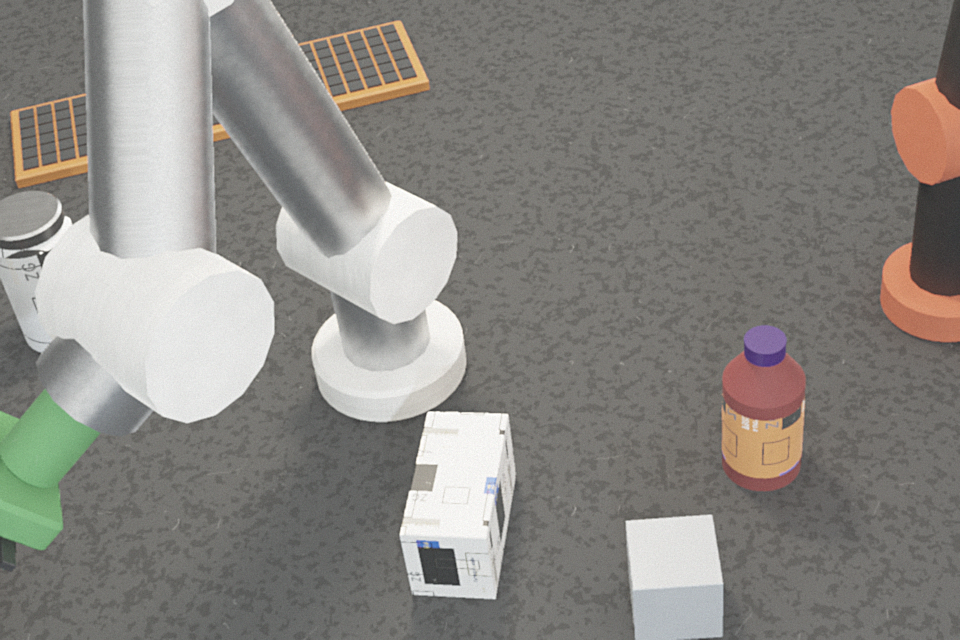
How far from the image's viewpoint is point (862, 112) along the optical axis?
4.940 ft

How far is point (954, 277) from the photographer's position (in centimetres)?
123.5

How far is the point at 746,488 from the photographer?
3.829ft

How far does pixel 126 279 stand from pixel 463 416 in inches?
13.85

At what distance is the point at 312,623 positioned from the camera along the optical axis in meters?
1.11

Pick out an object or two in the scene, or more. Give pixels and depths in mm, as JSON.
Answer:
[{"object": "box", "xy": [459, 505], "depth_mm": 1091}, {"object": "bottle", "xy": [763, 413], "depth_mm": 1106}]

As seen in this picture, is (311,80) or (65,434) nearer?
(65,434)

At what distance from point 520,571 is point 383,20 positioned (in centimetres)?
80.5

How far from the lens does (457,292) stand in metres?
1.37

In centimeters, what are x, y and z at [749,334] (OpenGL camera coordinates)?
(19.5, -1.0, -110.3)

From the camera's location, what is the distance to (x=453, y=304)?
53.44 inches

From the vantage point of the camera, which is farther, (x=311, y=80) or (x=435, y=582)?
(x=435, y=582)

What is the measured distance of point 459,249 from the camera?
1.41m

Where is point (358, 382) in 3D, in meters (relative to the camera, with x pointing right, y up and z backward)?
(-0.099, -0.051, -1.246)

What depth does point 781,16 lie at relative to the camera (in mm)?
1648

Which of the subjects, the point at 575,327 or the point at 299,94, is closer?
the point at 299,94

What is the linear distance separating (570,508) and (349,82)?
624 millimetres

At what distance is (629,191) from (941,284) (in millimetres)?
326
